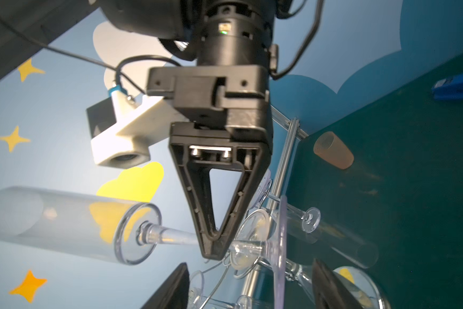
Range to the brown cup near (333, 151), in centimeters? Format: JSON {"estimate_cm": 53.7}
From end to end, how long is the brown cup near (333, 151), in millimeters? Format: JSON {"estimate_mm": 129}
